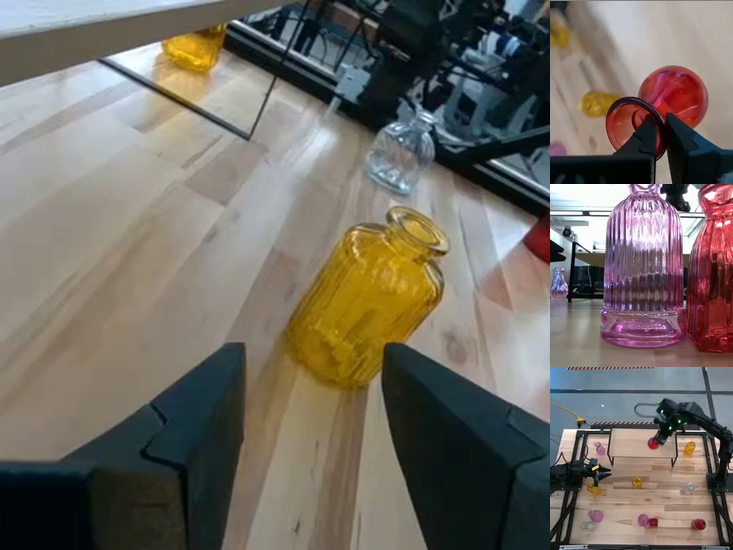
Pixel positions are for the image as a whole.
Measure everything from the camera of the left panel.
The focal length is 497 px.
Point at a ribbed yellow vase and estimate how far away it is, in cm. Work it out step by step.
Pixel: (372, 298)
Edge pixels: (305, 367), (433, 220)
Size in pixels = √((433 − 305)² + (367 − 220)²) = 195 px
Physical size ≈ 10.5 cm
Distance from the camera = focal length × physical size / size in pixels = 497 × 10.5 / 195 = 26.8 cm
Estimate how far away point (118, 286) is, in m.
0.267
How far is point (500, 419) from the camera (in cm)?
7.0
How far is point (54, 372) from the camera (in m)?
0.214
